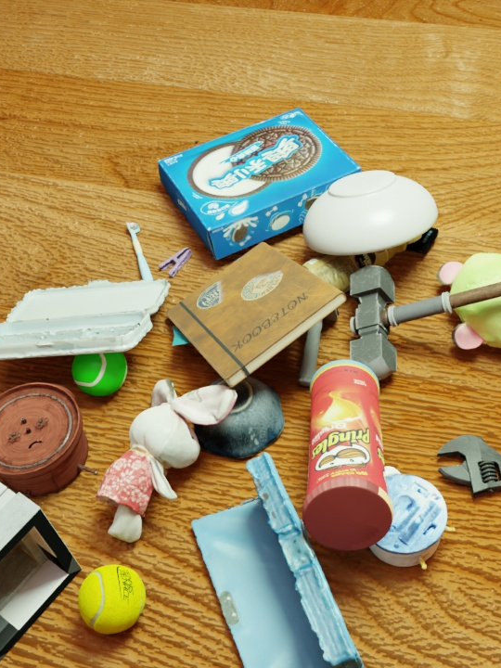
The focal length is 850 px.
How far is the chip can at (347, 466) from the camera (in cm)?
89.1
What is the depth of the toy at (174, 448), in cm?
93.5
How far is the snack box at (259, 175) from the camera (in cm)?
121.4
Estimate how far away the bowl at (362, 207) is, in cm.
109.6
